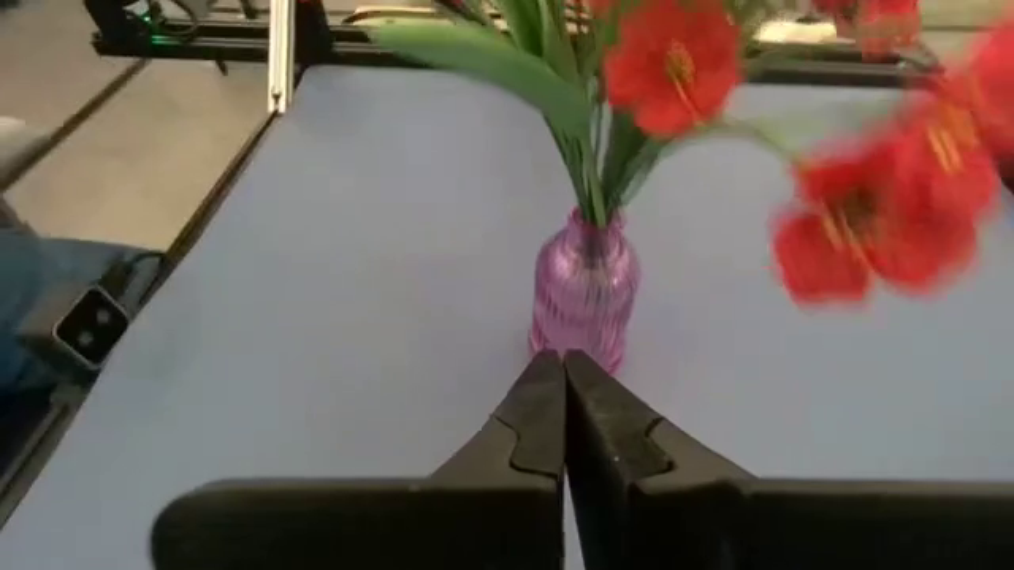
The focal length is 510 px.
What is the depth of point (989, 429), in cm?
32.2
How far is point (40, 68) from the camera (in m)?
2.287
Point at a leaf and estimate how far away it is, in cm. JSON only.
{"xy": [491, 65], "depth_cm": 17.6}
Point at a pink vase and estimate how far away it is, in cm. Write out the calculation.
Location: (587, 263)
Edges: (536, 277), (634, 297)
Apparent span = sqrt((634 - 536)^2 + (297 - 277)^2) = 100 px
Real span ≈ 5.6 cm
Depth = focal length * real span / apparent span = 510 * 5.6 / 100 = 28.6 cm
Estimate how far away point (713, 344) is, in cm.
36.2
